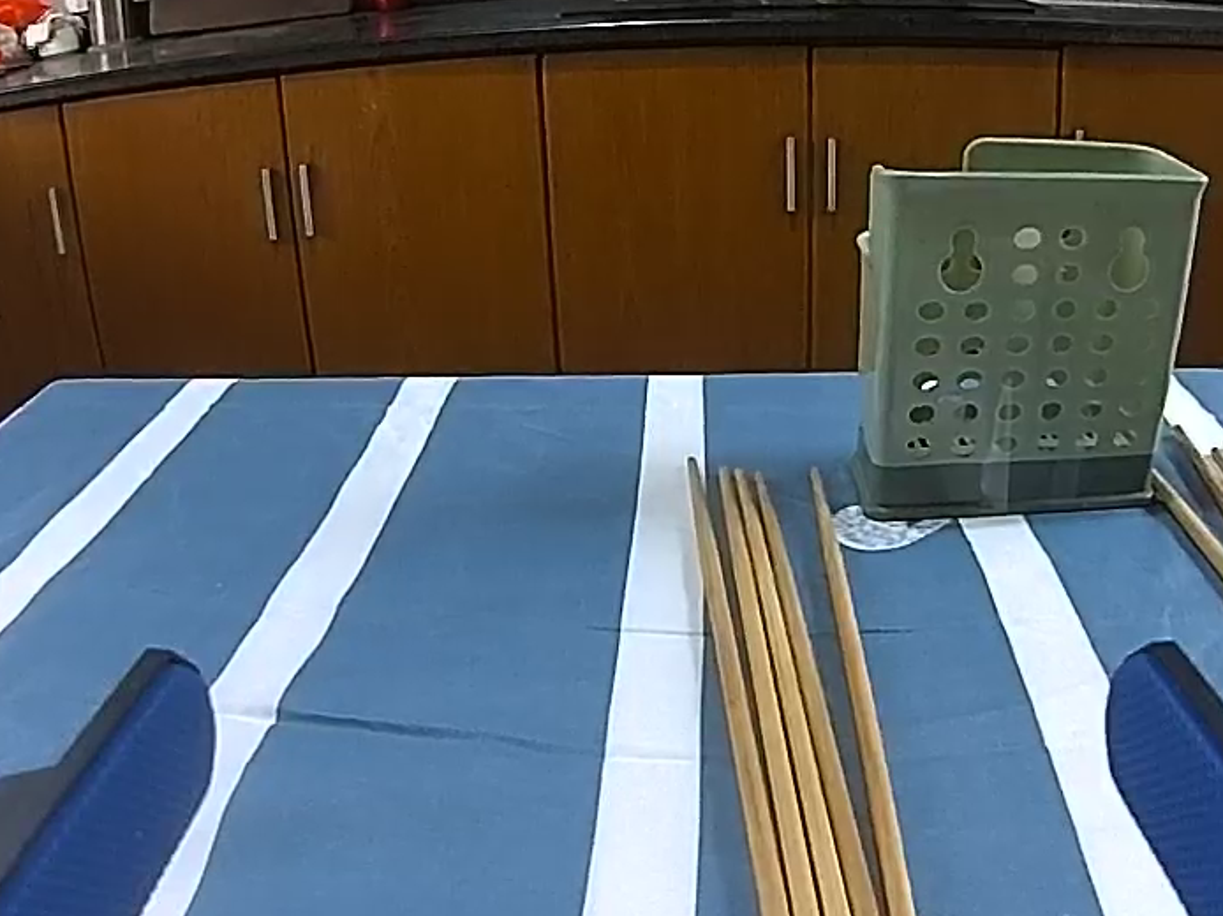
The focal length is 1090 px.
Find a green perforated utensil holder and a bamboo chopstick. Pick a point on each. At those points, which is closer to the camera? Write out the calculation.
Green perforated utensil holder: at (1024, 282), depth ≈ 39.5 cm
Bamboo chopstick: at (848, 631), depth ≈ 35.2 cm
Compare the depths: 35.2 < 39.5
Closer to the camera: bamboo chopstick
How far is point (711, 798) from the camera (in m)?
0.29
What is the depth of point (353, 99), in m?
1.48
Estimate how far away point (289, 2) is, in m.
1.90
